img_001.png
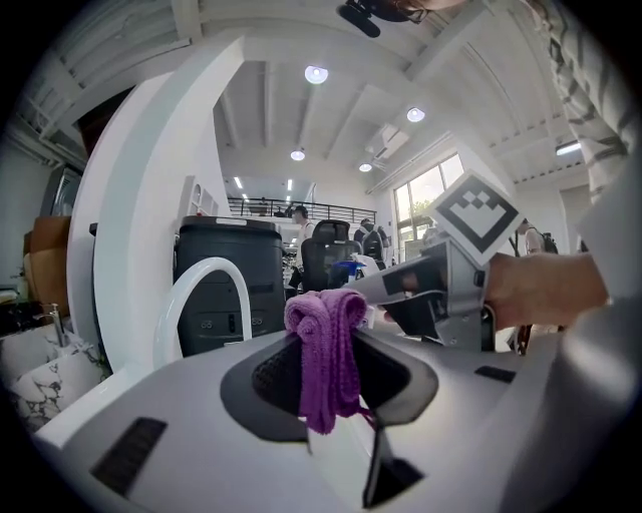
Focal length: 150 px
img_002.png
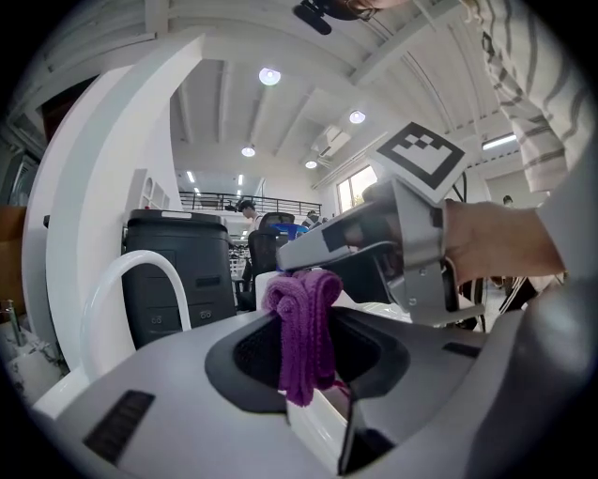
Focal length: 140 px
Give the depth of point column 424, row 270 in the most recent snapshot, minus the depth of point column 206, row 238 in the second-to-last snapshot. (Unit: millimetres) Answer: -500
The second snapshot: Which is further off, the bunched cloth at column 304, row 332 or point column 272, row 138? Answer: point column 272, row 138
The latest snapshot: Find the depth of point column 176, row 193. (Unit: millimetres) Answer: 2544
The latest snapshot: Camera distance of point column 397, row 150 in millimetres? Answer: 82
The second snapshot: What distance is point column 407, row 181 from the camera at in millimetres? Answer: 74
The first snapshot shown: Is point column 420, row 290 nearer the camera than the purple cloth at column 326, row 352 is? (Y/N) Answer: N
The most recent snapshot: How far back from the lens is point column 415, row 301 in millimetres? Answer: 81
